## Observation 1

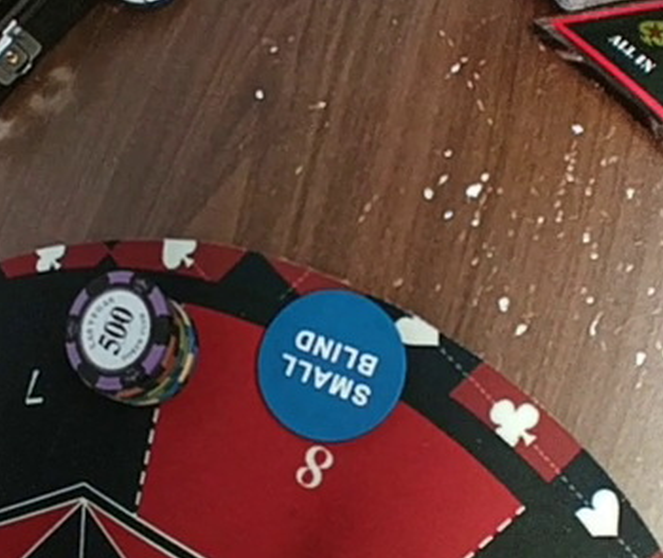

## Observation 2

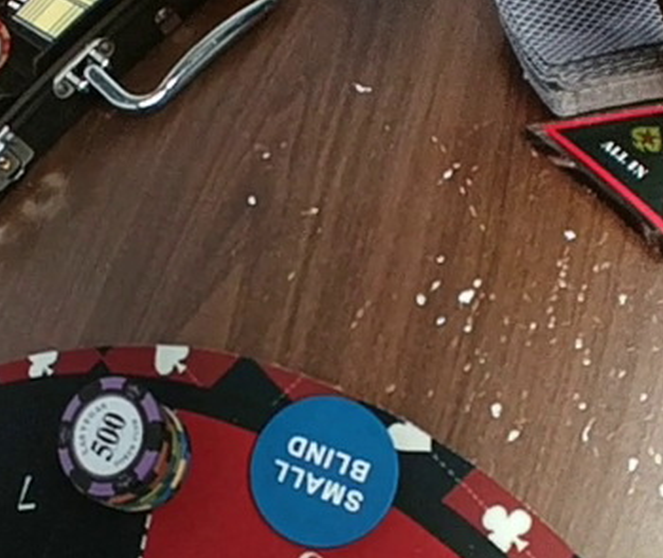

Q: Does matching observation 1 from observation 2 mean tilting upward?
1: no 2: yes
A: 1
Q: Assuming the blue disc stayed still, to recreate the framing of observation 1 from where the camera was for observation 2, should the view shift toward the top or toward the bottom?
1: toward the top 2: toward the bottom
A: 2
